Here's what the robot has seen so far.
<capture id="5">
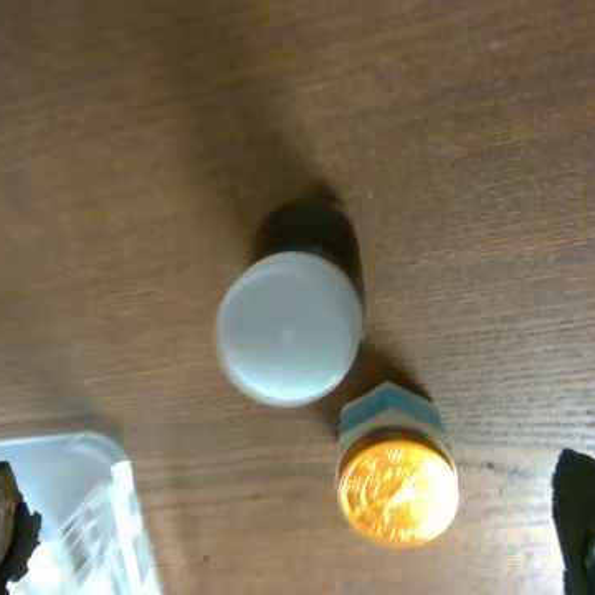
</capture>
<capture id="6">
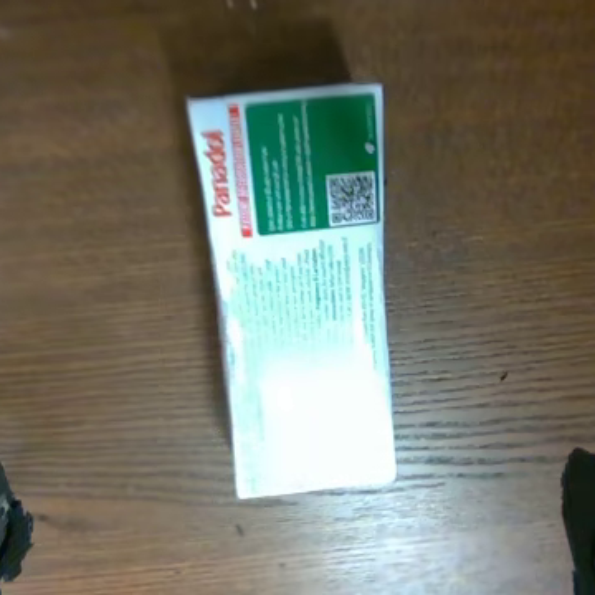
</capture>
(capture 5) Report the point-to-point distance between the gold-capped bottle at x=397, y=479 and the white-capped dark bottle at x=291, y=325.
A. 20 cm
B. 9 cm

B.

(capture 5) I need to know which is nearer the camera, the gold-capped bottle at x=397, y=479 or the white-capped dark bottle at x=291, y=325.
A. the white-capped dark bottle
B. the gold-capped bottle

A.

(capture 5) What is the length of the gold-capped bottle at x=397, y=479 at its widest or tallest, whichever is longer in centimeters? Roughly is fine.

6 cm

